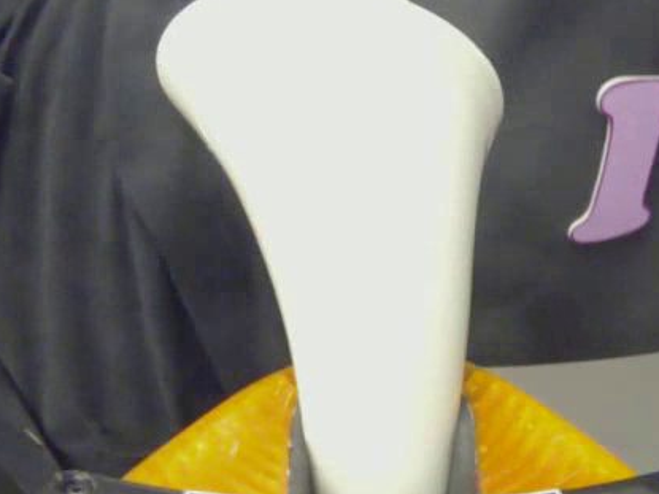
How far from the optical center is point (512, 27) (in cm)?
47.3

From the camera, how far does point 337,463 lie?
108 mm

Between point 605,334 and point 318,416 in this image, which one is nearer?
point 318,416

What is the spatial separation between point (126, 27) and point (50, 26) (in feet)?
0.14

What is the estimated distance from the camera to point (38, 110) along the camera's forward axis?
7.78 inches

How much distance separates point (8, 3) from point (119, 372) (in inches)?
8.67

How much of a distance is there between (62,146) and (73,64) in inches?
1.64

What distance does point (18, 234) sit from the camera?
0.714 ft

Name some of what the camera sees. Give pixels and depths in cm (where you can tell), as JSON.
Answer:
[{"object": "cream plastic garment steamer", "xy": [350, 216]}, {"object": "dark jacket", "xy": [56, 216], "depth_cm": 21.3}]

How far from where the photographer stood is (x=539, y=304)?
0.64m

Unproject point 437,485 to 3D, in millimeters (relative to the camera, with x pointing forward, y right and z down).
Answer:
(106, 23, 65)

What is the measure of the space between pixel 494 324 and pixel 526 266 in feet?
0.34

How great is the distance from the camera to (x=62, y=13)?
18.6 cm

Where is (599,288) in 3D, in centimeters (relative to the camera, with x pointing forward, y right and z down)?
(61.3, 35.2, 7.6)

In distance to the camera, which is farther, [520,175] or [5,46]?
[520,175]

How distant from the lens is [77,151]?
20.4 cm

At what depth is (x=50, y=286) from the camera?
22.5cm
